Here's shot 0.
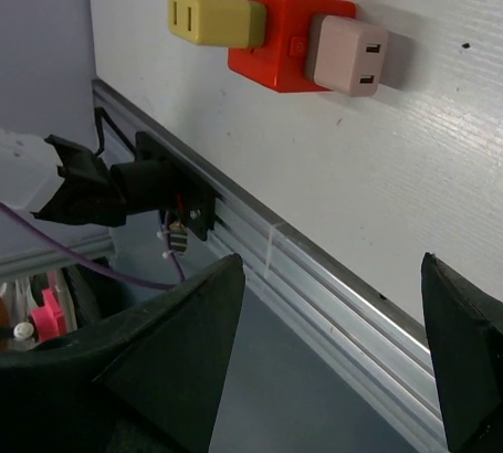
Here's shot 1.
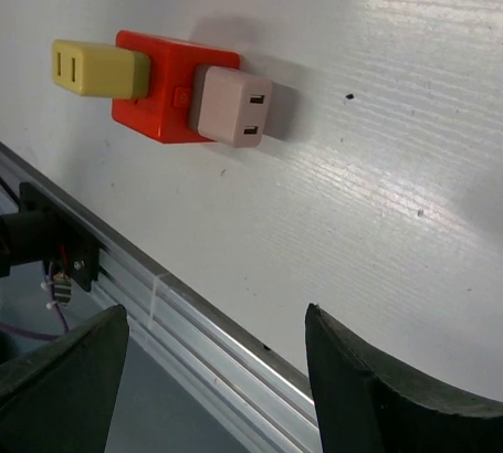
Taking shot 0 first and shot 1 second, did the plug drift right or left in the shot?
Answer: left
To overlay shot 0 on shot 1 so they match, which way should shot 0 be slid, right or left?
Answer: left
